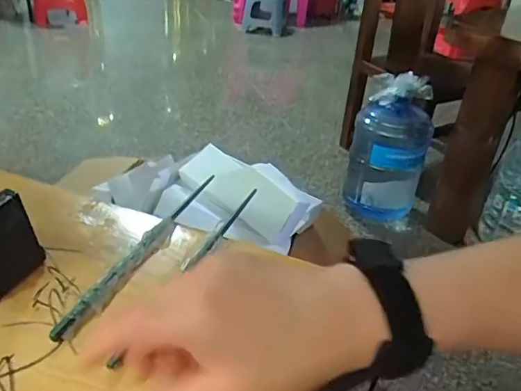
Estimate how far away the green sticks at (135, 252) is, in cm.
40.9
